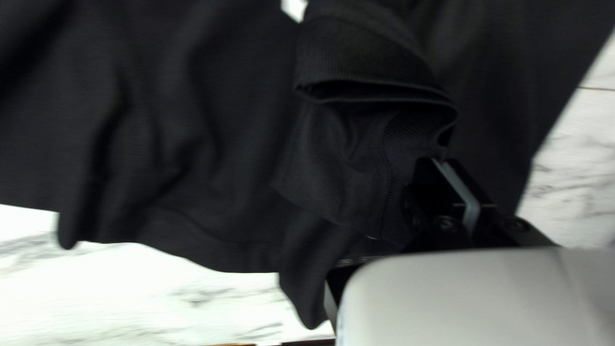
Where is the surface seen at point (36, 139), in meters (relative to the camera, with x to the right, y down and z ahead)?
(-0.151, -0.020, 0.193)

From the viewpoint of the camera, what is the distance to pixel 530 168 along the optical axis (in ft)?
0.809

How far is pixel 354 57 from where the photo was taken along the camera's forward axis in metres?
0.145

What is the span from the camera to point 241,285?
28.9 centimetres

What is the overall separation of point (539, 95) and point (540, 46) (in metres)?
0.035

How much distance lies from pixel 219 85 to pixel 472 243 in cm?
14.8

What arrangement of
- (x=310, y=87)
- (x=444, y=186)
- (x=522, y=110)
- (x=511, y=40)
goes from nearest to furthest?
1. (x=444, y=186)
2. (x=310, y=87)
3. (x=511, y=40)
4. (x=522, y=110)

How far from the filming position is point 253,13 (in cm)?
17.1

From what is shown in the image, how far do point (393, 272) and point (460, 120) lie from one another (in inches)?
6.96

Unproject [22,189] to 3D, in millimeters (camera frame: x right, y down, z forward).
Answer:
(-172, 10, 208)

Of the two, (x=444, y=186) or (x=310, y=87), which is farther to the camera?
(x=310, y=87)

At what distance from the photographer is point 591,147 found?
0.260m

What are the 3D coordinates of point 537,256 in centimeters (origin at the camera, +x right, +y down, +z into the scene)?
(5.3, 1.9, 7.6)

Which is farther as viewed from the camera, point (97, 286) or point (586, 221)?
point (586, 221)

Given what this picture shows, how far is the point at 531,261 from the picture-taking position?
7.5 centimetres

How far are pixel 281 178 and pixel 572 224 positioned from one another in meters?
0.280

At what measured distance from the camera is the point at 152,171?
209 mm

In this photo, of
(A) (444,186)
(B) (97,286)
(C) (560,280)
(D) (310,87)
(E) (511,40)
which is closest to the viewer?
(C) (560,280)

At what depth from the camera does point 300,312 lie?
26.6cm

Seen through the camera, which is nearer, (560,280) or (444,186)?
(560,280)

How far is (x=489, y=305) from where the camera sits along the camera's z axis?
0.213 ft

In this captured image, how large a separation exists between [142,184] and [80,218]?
0.042 meters

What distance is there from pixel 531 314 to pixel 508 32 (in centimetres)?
17.8
